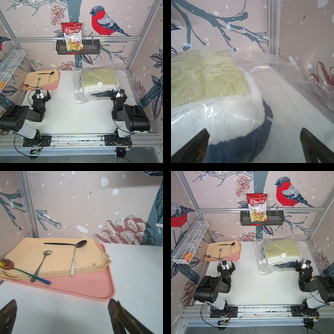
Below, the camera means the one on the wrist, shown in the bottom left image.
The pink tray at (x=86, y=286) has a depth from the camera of 25cm.
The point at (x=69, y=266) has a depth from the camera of 30cm.
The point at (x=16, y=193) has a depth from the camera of 35cm.
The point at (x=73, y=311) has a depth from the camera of 20cm.
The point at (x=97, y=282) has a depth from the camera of 27cm.
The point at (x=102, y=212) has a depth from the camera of 45cm.
